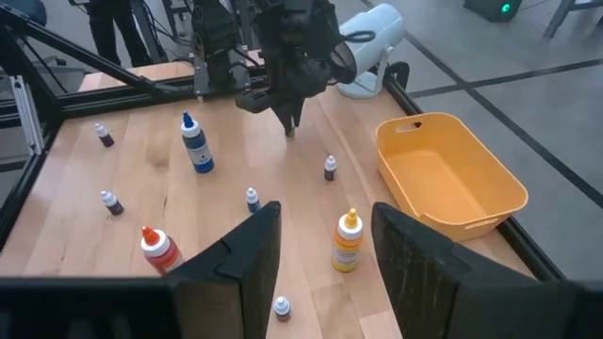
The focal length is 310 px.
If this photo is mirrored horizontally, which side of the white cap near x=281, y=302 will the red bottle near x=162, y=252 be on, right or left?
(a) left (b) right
(b)
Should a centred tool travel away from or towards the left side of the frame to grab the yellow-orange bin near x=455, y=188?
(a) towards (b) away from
(b)
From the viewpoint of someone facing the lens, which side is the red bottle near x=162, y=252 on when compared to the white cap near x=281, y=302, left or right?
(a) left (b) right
(b)
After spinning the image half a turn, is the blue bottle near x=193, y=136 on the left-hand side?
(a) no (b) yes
(a)
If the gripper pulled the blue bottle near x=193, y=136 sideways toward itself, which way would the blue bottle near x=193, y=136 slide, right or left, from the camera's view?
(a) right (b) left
(a)
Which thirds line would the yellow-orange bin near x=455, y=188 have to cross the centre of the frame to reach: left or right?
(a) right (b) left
(b)
